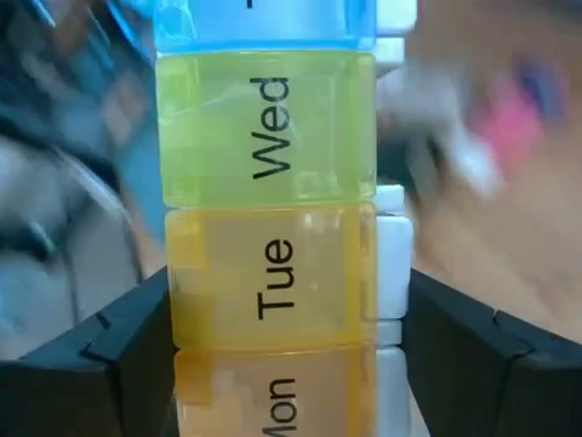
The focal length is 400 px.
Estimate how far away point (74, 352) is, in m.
0.06
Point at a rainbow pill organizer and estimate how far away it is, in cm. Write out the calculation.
Position in the image: (266, 113)
Endpoints: (159, 131), (373, 127)
Size in pixels = sqrt((373 - 159)^2 + (131 - 127)^2) = 214 px
Physical size: about 4.5 cm
Distance from the camera = focal length * physical size / size in pixels = 400 * 4.5 / 214 = 8.4 cm
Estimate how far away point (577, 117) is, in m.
0.27
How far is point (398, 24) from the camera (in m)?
0.09
